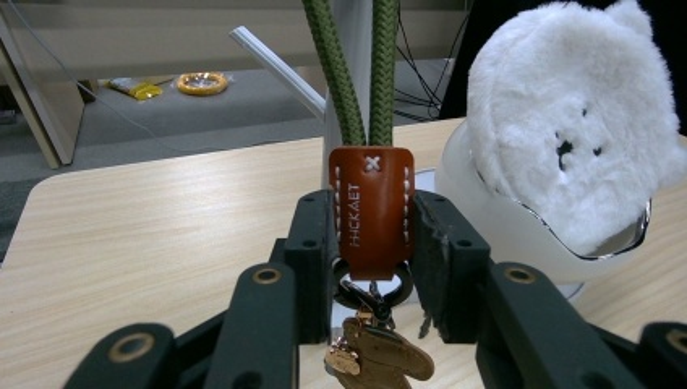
* **nearer item, the tan charm at pixel 376,354 vs the point at 618,80:** the tan charm at pixel 376,354
* **larger camera distance the point at 551,166 or the point at 86,190:** the point at 86,190
* **the point at 627,276 depth value:** 11 inches
* **the point at 117,141 range from camera:** 59 inches
